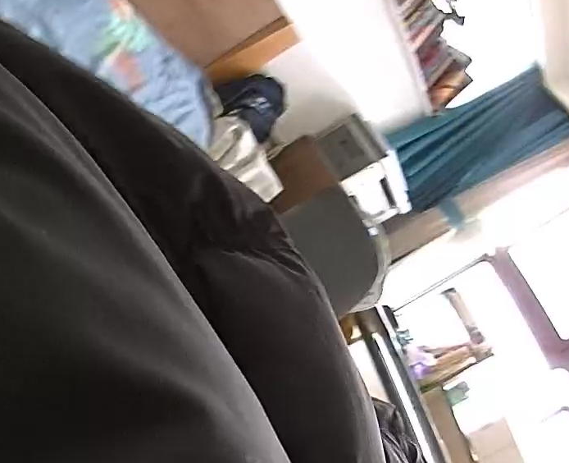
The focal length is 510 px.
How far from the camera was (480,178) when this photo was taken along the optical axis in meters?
2.355

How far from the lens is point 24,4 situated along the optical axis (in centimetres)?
84.6

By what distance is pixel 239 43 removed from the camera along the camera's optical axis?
167.5 centimetres

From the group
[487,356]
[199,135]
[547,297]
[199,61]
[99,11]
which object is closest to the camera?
[99,11]

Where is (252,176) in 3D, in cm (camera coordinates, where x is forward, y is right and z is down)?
(167.0, -10.1, -18.3)

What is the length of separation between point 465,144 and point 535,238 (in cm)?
63.1

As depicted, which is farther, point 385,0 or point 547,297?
point 547,297

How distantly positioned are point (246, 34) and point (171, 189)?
1675mm

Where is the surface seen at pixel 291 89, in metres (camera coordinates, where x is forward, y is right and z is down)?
(1.934, 0.045, -0.554)

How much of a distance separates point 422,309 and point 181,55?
145.9 centimetres

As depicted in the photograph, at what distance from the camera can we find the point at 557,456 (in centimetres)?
173.0

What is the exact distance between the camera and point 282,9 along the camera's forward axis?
64.86 inches

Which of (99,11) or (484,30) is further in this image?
(484,30)

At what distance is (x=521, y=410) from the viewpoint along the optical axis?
1846 millimetres

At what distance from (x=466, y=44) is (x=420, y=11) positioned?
0.414 m

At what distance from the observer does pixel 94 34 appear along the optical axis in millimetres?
1053

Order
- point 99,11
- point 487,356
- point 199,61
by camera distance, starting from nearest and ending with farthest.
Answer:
1. point 99,11
2. point 199,61
3. point 487,356

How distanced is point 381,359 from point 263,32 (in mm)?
1185

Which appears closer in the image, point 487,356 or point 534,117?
point 487,356

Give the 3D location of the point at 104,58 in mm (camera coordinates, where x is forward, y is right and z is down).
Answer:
(1055, -389, -405)

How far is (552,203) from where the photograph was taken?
2.433 meters

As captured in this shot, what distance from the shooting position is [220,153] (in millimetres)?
1594

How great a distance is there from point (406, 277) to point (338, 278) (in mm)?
926
